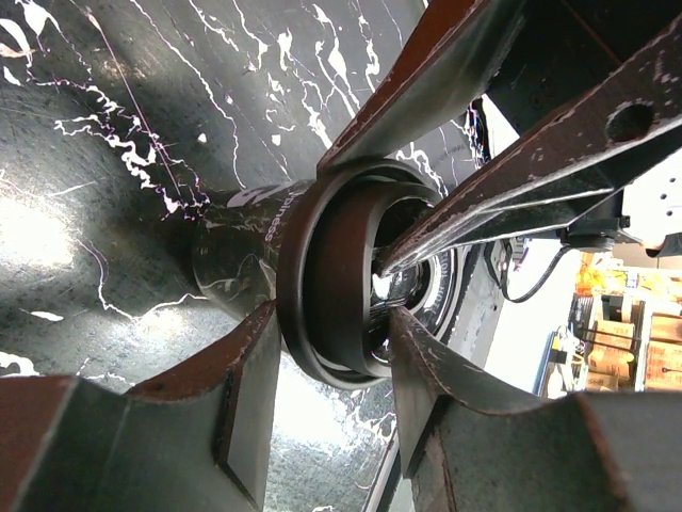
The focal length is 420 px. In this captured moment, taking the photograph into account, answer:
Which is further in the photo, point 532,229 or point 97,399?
point 532,229

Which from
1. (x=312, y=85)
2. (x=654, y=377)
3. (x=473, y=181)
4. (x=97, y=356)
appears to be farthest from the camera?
(x=654, y=377)

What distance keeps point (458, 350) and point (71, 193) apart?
408 millimetres

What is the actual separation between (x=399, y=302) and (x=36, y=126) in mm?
146

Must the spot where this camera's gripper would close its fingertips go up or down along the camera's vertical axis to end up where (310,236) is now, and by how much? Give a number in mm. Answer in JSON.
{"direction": "up", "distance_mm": 26}

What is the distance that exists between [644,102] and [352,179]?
8.0cm

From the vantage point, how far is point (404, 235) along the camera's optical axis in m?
0.13

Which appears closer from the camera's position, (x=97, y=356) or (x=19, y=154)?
(x=19, y=154)

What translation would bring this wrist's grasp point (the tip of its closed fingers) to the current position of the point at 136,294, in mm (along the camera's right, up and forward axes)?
(-89, 4, 33)

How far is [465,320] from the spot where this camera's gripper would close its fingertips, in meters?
0.36

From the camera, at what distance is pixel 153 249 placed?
187 millimetres

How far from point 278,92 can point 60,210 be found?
0.435 feet

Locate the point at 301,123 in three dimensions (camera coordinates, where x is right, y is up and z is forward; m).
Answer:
(-0.025, 0.083, 0.254)

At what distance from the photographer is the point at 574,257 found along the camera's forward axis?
98.7 centimetres

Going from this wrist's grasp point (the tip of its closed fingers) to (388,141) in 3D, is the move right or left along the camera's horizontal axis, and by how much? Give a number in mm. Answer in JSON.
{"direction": "right", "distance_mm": 18}

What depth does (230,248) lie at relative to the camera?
0.550 feet

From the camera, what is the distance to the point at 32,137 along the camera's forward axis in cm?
14.9

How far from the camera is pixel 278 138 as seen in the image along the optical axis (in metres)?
0.24

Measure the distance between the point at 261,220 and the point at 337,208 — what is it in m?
0.04

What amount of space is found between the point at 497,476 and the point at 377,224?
0.335ft

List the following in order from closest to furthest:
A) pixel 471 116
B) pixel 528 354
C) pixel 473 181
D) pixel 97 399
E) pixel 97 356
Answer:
1. pixel 97 399
2. pixel 473 181
3. pixel 97 356
4. pixel 471 116
5. pixel 528 354

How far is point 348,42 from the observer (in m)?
0.28

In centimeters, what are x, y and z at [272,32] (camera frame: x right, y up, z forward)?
(-3.9, 12.7, 23.1)

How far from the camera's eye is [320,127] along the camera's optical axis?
26.7cm

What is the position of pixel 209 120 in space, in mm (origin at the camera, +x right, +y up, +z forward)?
(-66, 69, 204)

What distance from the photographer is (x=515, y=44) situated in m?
0.14

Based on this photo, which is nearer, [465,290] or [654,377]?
[465,290]
